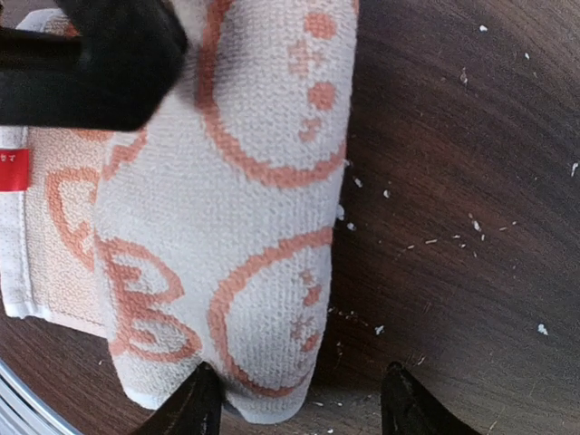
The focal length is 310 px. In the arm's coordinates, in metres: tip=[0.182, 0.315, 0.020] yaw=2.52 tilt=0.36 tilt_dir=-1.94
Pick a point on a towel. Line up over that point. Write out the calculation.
Towel: pixel (216, 198)
Going straight down, the gripper lands at: (299, 380)
Gap right in the image ≈ -0.014 m
Gap up in the image ≈ 0.060 m
Image right, in the arm's axes = (cos(yaw), sin(yaw)) = (cos(2.52), sin(2.52)) = (-0.813, 0.582)
Image up, in the arm's axes = (-sin(yaw), cos(yaw)) = (-0.582, -0.813)
Move = gap right × image right + gap up × image up = -0.014 × (-0.813, 0.582) + 0.060 × (-0.582, -0.813) = (-0.024, -0.057) m
New position = tip + move = (0.182, 0.315) + (-0.024, -0.057) = (0.158, 0.258) m
Distance to move = √((-0.024)² + (-0.057)²) = 0.062 m
Lined up already (within 0.02 m)? 0.062 ≥ 0.02, so no
